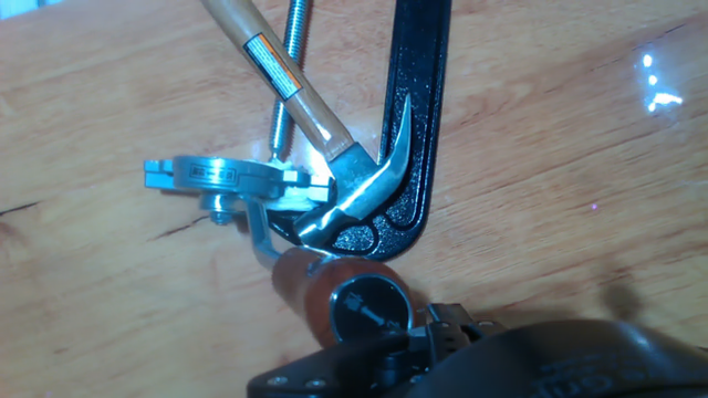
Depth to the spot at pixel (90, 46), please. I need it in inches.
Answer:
17.2 inches
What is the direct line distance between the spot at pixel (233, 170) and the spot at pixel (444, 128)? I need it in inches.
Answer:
7.0 inches
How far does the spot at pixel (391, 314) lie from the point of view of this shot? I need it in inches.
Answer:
6.7 inches
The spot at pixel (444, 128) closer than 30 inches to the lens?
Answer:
yes
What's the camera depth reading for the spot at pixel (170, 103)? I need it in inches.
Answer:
17.0 inches
